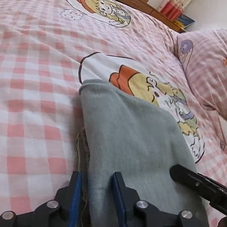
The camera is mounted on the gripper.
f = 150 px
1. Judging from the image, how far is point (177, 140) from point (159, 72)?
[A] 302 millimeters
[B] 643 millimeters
A
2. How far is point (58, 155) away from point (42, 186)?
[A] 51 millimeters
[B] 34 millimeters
B
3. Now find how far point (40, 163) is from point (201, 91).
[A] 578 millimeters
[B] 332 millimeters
A
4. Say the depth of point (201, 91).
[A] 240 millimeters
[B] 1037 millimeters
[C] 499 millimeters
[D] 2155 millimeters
C
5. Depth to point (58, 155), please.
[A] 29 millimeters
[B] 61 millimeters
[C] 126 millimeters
C
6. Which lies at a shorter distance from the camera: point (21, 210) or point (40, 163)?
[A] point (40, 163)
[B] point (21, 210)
B
